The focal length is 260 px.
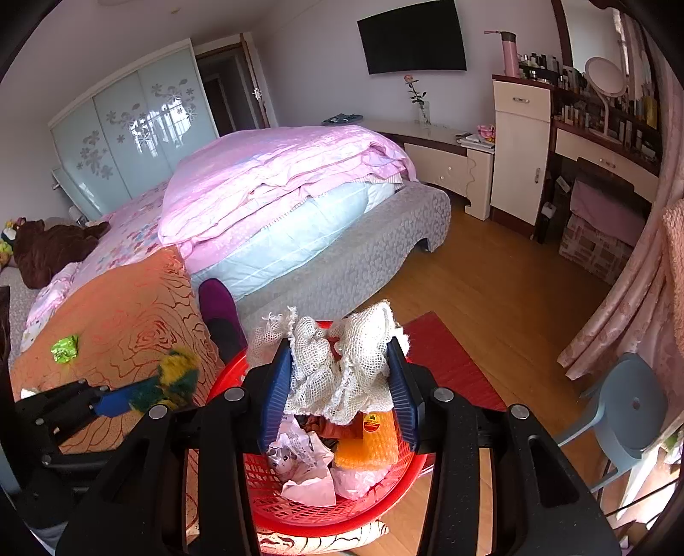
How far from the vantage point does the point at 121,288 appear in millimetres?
325

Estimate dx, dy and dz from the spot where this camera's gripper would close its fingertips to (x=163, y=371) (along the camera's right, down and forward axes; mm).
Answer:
(-114, 21, 6)

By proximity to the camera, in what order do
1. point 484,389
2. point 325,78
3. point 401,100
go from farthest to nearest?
point 325,78 > point 401,100 > point 484,389

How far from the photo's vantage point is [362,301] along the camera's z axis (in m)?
0.973

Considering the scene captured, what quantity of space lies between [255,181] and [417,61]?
155.3 cm

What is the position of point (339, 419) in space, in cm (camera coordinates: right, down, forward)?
(0.0, 6.2, 10.7)

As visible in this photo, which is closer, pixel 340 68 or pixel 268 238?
pixel 268 238

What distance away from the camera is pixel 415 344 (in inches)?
16.91

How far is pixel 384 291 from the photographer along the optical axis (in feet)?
3.361

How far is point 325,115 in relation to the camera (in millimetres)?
2560

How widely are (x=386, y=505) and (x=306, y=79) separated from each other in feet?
11.182

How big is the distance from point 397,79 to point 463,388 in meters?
2.098

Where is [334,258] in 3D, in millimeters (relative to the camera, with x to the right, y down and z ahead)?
(-17, -75, 833)

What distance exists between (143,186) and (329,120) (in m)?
2.598

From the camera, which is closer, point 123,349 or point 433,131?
point 123,349

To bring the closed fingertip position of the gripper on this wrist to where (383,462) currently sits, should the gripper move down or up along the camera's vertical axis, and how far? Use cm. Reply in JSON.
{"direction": "down", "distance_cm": 14.4}

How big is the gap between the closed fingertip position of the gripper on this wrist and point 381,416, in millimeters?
140

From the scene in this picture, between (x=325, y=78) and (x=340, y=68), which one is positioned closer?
(x=340, y=68)

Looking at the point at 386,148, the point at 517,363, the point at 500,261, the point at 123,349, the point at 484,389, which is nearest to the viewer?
the point at 123,349

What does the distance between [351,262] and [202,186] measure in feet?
1.737

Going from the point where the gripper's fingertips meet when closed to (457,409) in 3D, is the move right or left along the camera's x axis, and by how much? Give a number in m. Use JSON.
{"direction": "right", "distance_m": 0.034}

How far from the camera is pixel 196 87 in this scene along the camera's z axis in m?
2.363

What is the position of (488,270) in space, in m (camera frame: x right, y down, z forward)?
(0.637, -0.048, 0.996)

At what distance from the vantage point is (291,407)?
0.363 ft

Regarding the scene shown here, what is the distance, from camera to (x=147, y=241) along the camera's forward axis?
2.622ft

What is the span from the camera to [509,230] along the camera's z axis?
3.805 feet

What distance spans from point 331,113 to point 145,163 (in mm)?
2497
